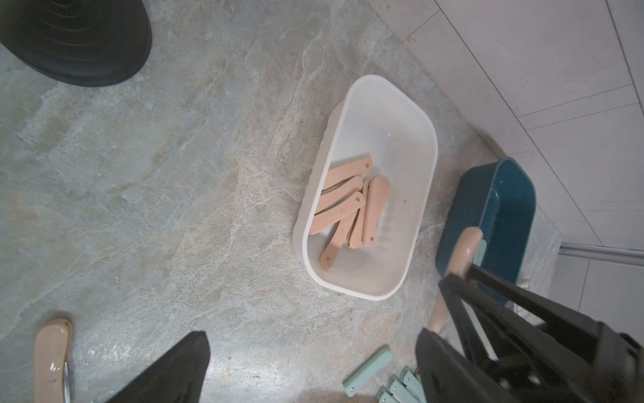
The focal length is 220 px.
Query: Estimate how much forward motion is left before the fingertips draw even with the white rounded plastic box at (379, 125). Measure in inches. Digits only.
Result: 11.8
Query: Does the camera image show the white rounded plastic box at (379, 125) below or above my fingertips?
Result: above
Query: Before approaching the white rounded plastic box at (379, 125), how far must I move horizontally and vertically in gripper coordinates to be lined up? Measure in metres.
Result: 0.100 to the right and 0.043 up
